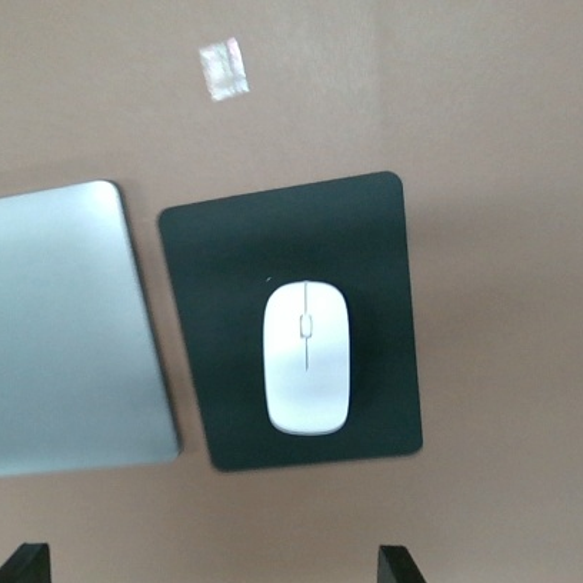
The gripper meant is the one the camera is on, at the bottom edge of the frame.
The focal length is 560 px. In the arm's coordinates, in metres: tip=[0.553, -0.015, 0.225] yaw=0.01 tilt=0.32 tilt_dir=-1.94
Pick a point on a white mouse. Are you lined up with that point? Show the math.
White mouse: at (307, 332)
Where the gripper would land: (274, 315)
Offset right in the image: about 0.023 m
Offset up in the image: about -0.010 m
Image right, in the arm's axes = (cos(yaw), sin(yaw)) = (cos(0.01), sin(0.01)) = (1.000, 0.010)
Image up, in the arm's axes = (-sin(yaw), cos(yaw)) = (-0.010, 1.000)
Move = offset right * image right + offset up * image up = 0.023 * (1.000, 0.010) + (-0.010) * (-0.010, 1.000) = (0.023, -0.010) m
Target = tip + move = (0.553, -0.015) + (0.023, -0.010) = (0.576, -0.025) m
Length of the move = sqrt(0.023^2 + (-0.010)^2) = 0.025 m
Lined up (within 0.02 m)? 0.025 >= 0.02, so no
